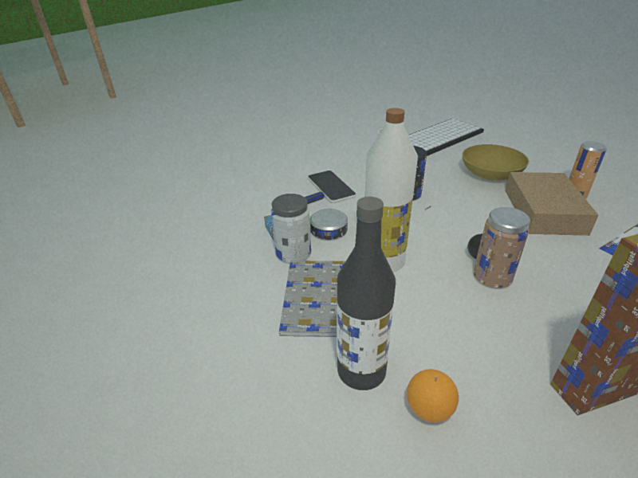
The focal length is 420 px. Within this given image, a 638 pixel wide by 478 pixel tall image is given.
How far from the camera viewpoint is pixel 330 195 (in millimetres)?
1071

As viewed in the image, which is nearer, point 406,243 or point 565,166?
point 406,243

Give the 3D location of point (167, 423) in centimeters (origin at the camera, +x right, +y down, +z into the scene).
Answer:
(-21.3, 25.9, 59.2)

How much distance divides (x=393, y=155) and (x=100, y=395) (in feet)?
1.924

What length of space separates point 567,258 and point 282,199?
588mm

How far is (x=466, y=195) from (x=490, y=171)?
0.086 meters

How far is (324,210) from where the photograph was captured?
964 mm

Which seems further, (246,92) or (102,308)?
(246,92)

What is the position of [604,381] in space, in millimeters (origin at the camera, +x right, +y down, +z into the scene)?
(368, 183, 543)

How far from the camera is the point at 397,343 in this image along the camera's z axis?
694 millimetres

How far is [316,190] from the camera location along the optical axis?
1109 millimetres

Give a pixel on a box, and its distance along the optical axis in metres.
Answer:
(551, 203), 0.925 metres

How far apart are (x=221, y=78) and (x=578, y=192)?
5.302 feet

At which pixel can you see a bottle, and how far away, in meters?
(365, 303), 0.519 meters

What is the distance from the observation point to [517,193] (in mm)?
992

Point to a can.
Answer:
(328, 224)

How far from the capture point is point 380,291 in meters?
0.515

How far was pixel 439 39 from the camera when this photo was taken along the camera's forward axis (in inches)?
100.49

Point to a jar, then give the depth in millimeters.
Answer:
(291, 227), 810 millimeters

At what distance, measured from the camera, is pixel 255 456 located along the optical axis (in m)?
0.550

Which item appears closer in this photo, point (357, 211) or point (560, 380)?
point (357, 211)
